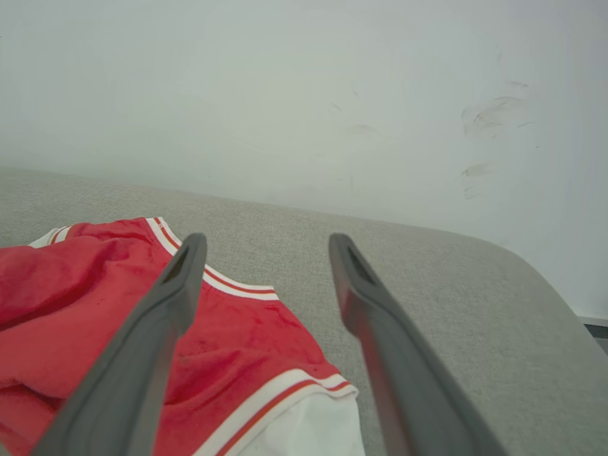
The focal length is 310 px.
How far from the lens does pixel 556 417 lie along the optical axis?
0.232 m

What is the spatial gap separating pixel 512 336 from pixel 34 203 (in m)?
0.515

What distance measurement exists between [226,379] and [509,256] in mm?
396

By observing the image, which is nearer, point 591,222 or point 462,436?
point 462,436

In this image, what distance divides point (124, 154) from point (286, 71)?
1.150 ft

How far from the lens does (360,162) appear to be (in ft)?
1.873

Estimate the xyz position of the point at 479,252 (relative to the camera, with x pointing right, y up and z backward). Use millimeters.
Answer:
(217, -30, -409)

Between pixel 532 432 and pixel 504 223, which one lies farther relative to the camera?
pixel 504 223

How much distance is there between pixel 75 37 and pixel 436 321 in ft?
2.152

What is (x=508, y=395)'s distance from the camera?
9.41 inches

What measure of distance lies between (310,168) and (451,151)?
241 millimetres

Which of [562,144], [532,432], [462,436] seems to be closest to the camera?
[462,436]

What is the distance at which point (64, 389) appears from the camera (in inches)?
5.76

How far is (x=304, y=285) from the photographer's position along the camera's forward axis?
0.285 meters

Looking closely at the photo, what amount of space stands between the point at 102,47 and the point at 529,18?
0.645 meters

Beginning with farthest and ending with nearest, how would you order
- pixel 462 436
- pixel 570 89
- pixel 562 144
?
pixel 562 144 → pixel 570 89 → pixel 462 436

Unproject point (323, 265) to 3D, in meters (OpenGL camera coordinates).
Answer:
(0.019, -0.037, -0.316)

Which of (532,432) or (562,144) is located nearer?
(532,432)

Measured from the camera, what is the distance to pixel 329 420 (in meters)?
0.179

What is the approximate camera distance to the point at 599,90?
0.493 m

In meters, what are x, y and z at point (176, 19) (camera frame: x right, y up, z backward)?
(-0.195, 0.322, -0.443)

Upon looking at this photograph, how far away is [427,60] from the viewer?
477 millimetres

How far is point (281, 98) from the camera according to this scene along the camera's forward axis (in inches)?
20.06
